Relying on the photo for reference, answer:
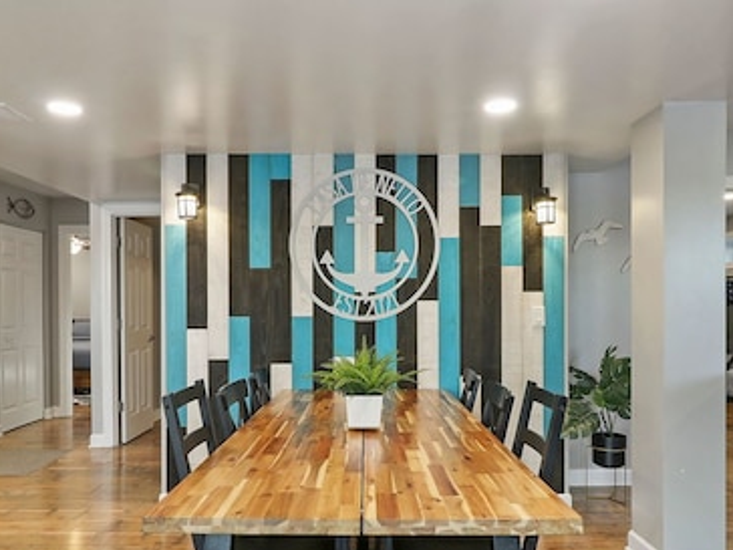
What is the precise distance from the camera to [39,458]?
5.76 meters

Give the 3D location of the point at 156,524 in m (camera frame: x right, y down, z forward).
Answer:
(-0.43, 0.51, 1.46)

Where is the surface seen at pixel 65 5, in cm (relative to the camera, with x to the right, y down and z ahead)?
(-91, -81, 231)

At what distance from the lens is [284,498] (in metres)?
1.60

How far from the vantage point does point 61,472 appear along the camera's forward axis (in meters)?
5.30

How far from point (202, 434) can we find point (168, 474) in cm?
222

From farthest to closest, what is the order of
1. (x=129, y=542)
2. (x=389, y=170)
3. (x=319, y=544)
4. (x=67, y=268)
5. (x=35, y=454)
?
(x=67, y=268)
(x=35, y=454)
(x=389, y=170)
(x=129, y=542)
(x=319, y=544)

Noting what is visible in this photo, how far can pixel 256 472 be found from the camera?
1869mm

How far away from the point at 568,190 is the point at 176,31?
3.21 meters

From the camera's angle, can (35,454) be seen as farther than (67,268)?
No

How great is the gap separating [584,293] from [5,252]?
5239 millimetres

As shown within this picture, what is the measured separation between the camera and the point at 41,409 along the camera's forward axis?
25.0 ft

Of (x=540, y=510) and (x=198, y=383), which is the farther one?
(x=198, y=383)

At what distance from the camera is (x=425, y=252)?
4.41m

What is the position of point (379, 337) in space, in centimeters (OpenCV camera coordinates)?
(8, 38, 437)

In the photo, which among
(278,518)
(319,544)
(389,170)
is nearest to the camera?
(278,518)

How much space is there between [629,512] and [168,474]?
271 cm

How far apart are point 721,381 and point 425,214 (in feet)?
6.28

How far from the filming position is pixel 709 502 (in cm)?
319

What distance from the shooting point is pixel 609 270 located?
5.05 meters

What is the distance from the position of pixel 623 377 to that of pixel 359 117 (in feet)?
7.53

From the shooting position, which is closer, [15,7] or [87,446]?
[15,7]

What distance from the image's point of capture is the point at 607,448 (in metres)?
4.57
